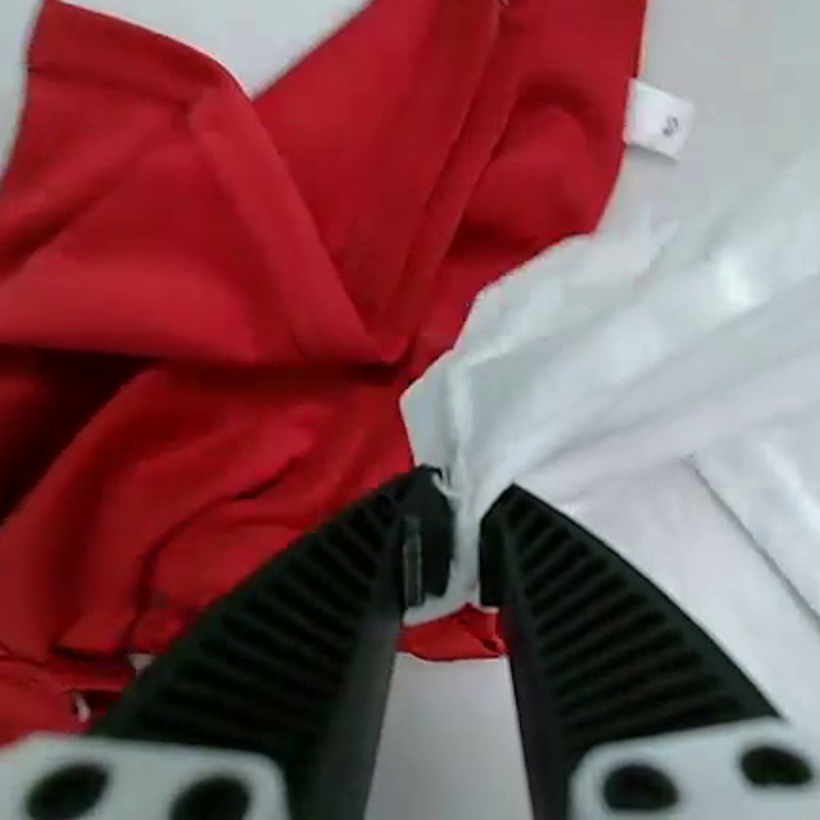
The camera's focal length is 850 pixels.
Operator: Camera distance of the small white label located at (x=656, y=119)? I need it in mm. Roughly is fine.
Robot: 211 millimetres
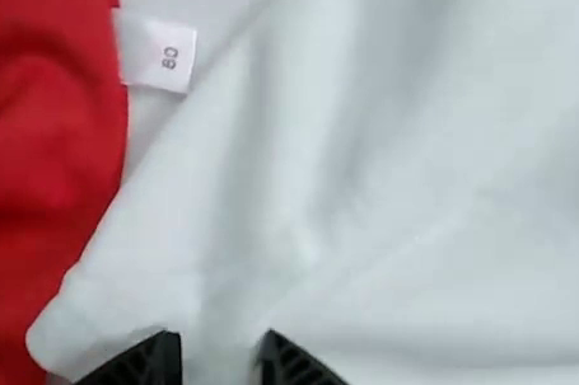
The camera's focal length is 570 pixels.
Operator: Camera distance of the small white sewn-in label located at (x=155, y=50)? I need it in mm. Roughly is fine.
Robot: 125 millimetres
